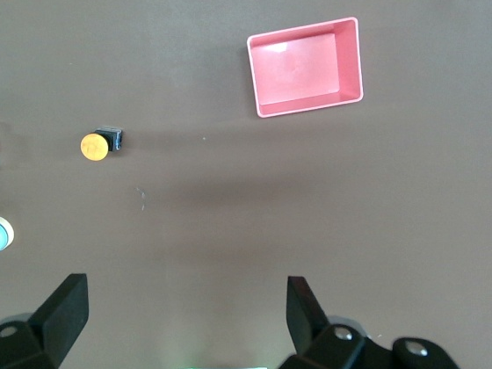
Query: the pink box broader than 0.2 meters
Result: No
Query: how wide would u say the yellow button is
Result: 0.039 meters
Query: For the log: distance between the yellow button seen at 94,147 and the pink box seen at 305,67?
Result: 0.332 meters
